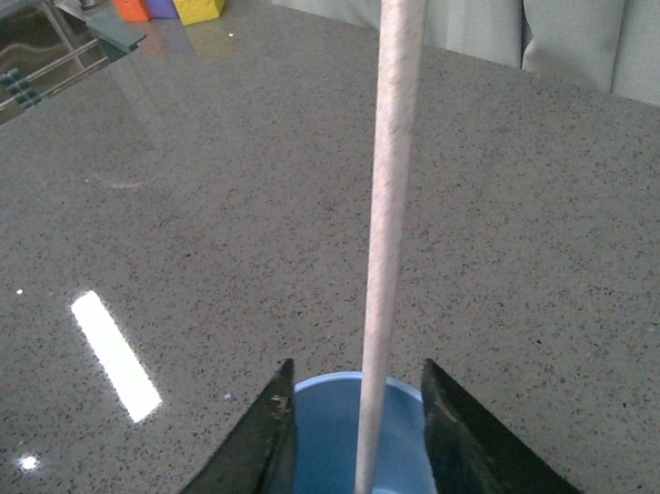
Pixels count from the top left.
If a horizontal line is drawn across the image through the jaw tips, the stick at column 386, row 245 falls above it.
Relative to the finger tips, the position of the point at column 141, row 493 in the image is lower.
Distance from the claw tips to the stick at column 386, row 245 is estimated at 4 centimeters.
